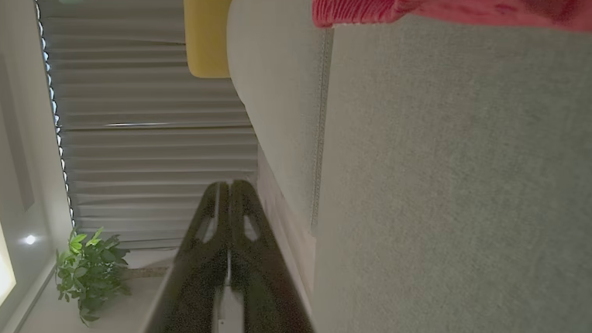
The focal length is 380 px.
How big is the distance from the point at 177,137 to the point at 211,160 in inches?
16.51

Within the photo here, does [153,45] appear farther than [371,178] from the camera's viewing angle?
Yes

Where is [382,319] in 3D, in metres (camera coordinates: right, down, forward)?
(0.057, 0.104, 0.274)

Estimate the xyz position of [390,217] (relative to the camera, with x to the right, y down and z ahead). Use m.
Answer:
(0.059, 0.033, 0.262)

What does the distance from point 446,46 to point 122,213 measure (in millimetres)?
4174

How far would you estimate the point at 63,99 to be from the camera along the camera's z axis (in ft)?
10.992

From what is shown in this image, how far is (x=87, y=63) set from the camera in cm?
329.0

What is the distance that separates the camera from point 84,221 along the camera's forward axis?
3.803 m

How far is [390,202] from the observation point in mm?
260

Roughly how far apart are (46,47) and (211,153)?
1852 mm

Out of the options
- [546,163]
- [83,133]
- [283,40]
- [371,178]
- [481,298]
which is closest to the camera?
[546,163]

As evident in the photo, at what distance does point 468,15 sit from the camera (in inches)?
6.64

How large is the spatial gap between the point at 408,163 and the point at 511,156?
7.4 cm

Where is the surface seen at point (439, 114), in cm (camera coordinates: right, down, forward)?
(7.2, -2.7, 21.1)

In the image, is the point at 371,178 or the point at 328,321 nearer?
the point at 371,178

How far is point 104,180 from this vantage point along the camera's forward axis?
12.137 ft

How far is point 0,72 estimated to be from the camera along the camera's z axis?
113.06 inches

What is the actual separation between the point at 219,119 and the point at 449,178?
366.5cm

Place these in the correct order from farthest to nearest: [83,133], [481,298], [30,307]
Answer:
[83,133]
[30,307]
[481,298]

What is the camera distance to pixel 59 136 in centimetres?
344.4

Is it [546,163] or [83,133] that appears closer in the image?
[546,163]

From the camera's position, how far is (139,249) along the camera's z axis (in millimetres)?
4006

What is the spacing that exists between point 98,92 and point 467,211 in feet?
12.568
